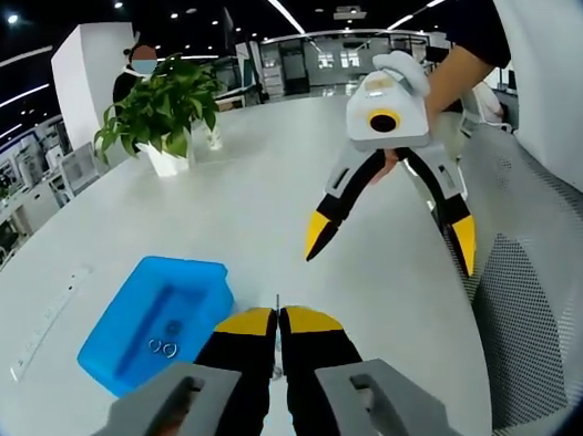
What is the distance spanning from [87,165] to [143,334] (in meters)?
2.537

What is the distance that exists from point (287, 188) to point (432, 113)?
11.65 inches

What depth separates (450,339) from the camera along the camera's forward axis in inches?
6.49

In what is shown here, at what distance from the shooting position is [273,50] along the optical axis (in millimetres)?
4836

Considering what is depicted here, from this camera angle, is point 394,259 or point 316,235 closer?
point 316,235

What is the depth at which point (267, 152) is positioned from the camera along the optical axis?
0.640 m

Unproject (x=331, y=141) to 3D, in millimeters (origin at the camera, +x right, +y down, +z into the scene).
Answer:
(121, -223, 651)

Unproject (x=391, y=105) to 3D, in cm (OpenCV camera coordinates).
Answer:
(7.9, -8.5, 15.5)

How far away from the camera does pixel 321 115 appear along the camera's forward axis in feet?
3.141

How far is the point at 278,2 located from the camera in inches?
119.33

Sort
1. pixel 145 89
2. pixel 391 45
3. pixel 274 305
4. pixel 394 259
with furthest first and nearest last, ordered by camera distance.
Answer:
pixel 391 45, pixel 145 89, pixel 394 259, pixel 274 305

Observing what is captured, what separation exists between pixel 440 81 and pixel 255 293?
0.344 metres

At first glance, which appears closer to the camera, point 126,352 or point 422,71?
point 422,71

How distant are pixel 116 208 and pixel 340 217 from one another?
58.1cm

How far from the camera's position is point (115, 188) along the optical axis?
2.084 feet

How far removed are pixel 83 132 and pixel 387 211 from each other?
139.59 inches

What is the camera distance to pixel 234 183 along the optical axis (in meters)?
0.505

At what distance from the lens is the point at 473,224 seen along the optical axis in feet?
0.500

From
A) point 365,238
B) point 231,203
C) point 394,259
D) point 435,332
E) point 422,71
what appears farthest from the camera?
point 231,203

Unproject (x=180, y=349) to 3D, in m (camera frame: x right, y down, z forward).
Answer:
(-0.112, 0.139, 0.195)

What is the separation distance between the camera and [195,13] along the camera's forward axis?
2750 mm

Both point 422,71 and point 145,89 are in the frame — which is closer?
point 422,71

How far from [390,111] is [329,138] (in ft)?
1.756
